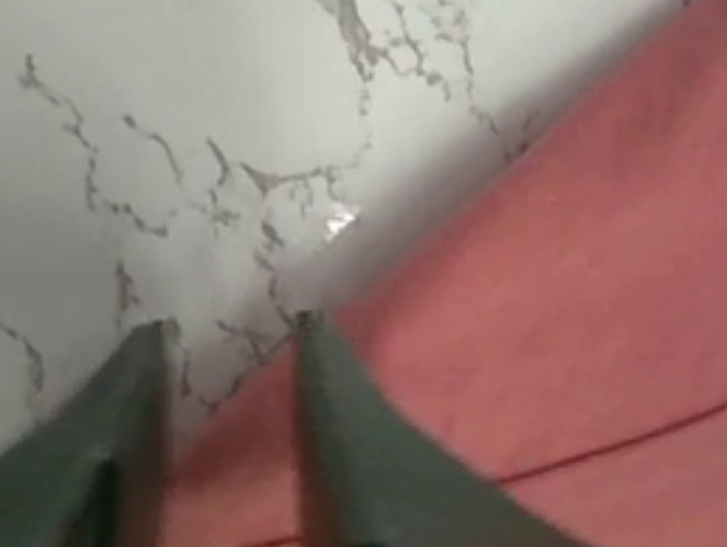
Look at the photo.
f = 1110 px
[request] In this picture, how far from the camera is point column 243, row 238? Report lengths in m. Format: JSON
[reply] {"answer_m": 0.16}
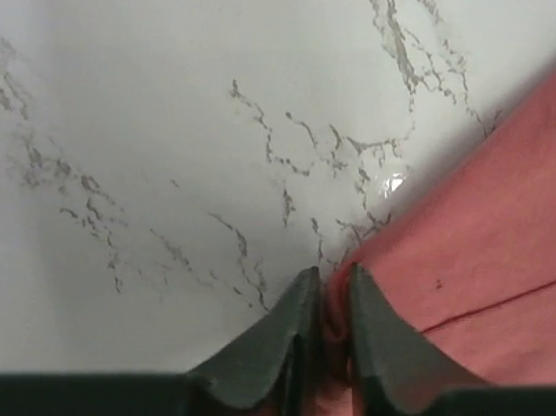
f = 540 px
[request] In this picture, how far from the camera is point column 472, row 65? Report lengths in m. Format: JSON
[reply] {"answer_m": 0.17}
